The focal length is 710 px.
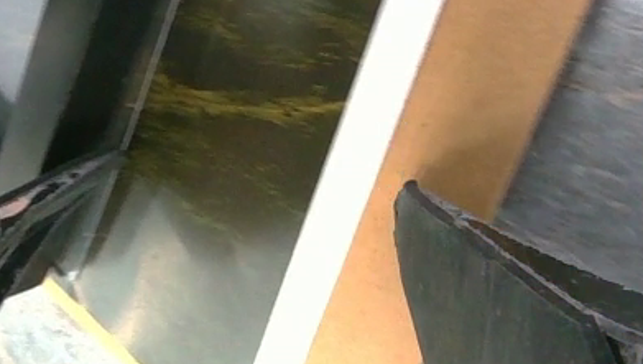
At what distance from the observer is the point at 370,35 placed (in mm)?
158

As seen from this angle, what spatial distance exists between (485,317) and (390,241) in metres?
0.06

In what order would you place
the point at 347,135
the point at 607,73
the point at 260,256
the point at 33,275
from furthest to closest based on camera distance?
1. the point at 33,275
2. the point at 260,256
3. the point at 347,135
4. the point at 607,73

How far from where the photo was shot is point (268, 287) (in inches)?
7.64

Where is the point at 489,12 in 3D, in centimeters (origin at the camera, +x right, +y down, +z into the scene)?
(3.2, -3.3, 14.4)

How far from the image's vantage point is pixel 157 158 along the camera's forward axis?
0.21 metres

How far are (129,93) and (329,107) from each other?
6.7 cm

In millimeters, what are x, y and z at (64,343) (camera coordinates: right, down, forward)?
(-98, 62, 265)

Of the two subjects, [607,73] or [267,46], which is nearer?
[607,73]

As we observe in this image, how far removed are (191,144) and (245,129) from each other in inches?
0.82

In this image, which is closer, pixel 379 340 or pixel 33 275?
pixel 379 340

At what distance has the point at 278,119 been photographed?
178 mm

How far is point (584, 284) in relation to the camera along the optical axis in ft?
0.33

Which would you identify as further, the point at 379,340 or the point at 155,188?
the point at 155,188

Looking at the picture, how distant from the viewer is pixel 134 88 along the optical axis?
200mm

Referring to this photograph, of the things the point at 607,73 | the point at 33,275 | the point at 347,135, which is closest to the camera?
the point at 607,73

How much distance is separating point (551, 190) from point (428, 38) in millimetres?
38

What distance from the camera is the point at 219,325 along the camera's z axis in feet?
0.69

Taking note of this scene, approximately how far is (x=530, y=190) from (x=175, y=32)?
0.10m

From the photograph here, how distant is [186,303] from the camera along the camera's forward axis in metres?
0.21

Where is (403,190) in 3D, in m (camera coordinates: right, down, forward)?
(0.016, 0.001, 0.154)

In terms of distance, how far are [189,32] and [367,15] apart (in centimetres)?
5.4

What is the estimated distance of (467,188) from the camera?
0.510 ft
